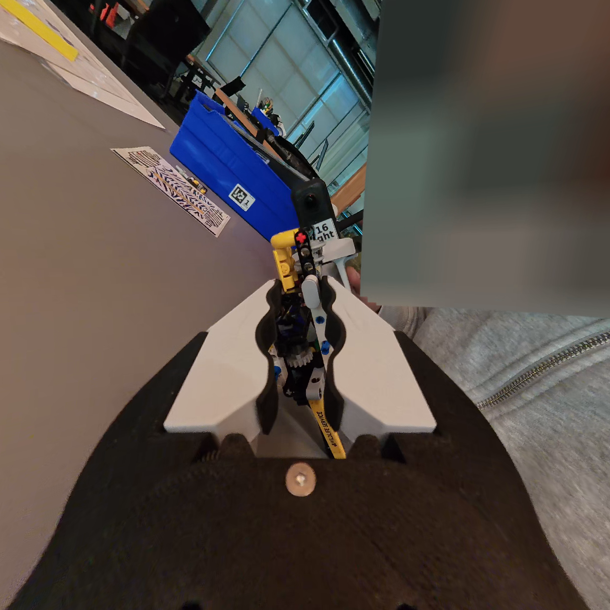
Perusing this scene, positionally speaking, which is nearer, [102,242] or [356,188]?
[102,242]

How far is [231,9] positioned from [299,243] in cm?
753.2

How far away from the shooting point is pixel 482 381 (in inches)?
8.78

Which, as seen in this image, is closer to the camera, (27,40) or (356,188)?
(27,40)

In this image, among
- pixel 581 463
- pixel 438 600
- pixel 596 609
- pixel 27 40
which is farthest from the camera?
pixel 27 40

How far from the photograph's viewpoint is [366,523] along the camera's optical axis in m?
0.04

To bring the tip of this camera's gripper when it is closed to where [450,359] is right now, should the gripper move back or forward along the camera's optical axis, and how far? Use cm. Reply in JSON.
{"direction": "forward", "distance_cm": 10.4}

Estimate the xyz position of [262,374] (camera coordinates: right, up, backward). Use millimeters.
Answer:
(-13, -21, -77)

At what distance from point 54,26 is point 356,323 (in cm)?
69.2

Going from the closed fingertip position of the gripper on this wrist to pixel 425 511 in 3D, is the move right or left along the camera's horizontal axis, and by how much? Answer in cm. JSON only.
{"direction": "right", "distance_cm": 2.2}

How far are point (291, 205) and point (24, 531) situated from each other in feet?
1.56

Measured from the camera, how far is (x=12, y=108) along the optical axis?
0.712 feet

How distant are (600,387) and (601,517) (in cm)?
7.4

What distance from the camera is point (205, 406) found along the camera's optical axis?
0.07 metres

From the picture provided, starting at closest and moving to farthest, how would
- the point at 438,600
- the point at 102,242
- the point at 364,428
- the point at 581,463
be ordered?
the point at 438,600 → the point at 364,428 → the point at 581,463 → the point at 102,242

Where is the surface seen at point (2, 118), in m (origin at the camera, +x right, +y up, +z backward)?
(-0.238, 0.147, -0.201)

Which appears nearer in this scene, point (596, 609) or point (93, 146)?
point (596, 609)

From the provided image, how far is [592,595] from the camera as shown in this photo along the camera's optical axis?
12.9 centimetres

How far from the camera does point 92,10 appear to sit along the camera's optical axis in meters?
1.90

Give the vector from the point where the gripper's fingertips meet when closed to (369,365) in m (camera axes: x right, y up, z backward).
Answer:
(0.020, -0.034, 0.072)

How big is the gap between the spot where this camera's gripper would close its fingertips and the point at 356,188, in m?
2.91

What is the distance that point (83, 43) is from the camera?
0.46 metres

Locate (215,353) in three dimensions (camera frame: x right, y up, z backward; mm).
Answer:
(-29, -16, -84)

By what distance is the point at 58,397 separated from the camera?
11.6 cm

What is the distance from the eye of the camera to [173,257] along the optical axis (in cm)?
25.0

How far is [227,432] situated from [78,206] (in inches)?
9.32

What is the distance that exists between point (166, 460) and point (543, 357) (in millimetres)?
249
